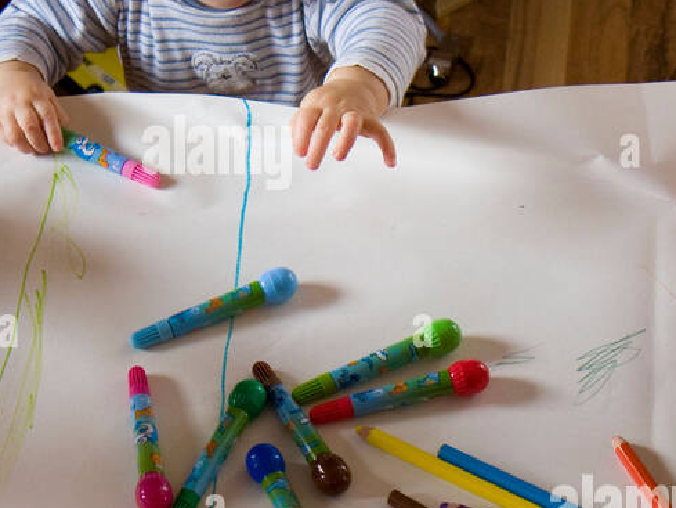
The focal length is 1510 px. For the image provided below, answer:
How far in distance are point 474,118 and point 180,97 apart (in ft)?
0.74

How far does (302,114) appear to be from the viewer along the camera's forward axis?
3.65 feet

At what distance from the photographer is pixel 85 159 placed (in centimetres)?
113

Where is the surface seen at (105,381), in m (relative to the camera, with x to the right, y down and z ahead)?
(-0.15, 0.08, 0.99)

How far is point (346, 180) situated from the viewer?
110 centimetres

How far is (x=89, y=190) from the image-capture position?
1106 millimetres

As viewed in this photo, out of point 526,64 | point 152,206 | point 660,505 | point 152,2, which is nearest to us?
point 660,505

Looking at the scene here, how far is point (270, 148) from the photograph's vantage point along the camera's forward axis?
1.12 meters

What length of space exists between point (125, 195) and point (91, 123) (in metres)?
0.09

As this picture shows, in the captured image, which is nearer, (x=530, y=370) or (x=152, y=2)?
(x=530, y=370)

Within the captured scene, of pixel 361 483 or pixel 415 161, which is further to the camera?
pixel 415 161

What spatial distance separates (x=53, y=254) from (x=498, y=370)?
12.7 inches

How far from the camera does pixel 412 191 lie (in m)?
1.09

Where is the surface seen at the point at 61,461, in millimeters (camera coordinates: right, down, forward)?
(-175, 131, 948)

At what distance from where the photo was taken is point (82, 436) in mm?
960

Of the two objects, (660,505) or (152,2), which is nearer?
(660,505)

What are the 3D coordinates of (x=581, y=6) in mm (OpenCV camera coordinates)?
(327, -334, 2066)

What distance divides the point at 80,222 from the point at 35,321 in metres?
0.10

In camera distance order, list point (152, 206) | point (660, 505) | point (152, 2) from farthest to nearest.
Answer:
point (152, 2) > point (152, 206) > point (660, 505)

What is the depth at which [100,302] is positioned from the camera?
1.03 metres

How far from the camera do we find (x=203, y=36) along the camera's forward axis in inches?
52.9

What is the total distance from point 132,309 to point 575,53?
3.69ft
